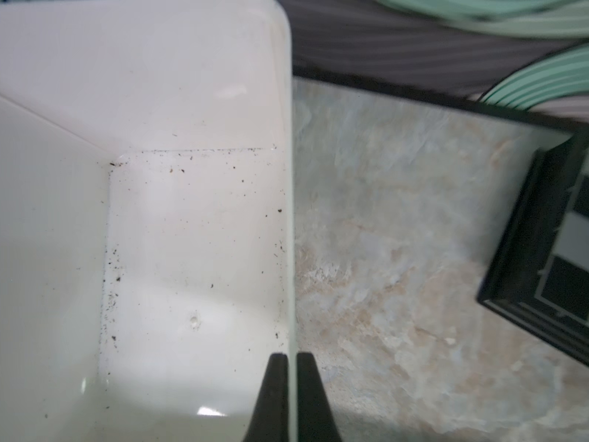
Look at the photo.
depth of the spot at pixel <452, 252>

About 8.9 inches.

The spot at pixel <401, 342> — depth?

About 8.4 inches.

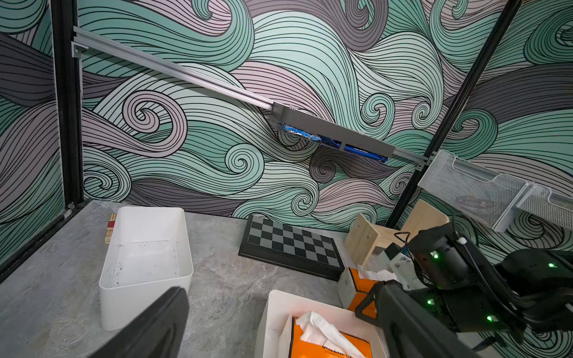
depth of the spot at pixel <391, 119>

About 30.6 inches.

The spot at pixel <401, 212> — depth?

About 37.4 inches.

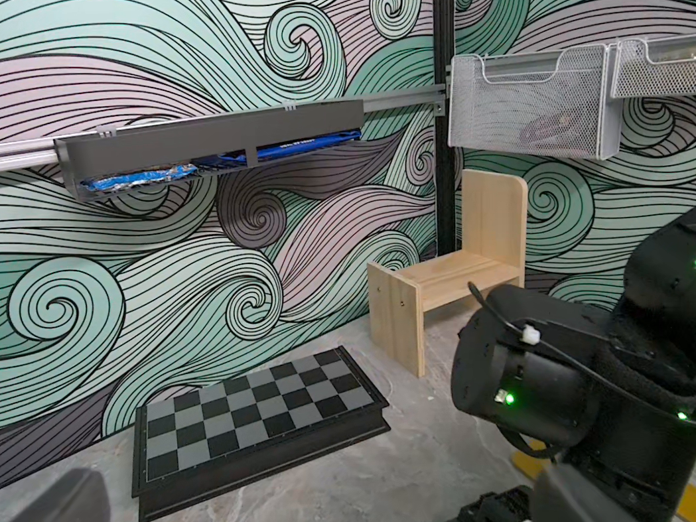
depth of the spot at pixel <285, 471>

About 21.6 inches.

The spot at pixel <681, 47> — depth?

About 22.5 inches.

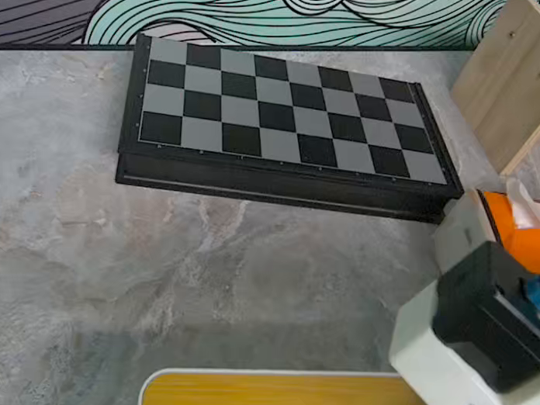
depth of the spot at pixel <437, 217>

About 20.2 inches.

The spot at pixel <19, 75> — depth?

About 19.0 inches.

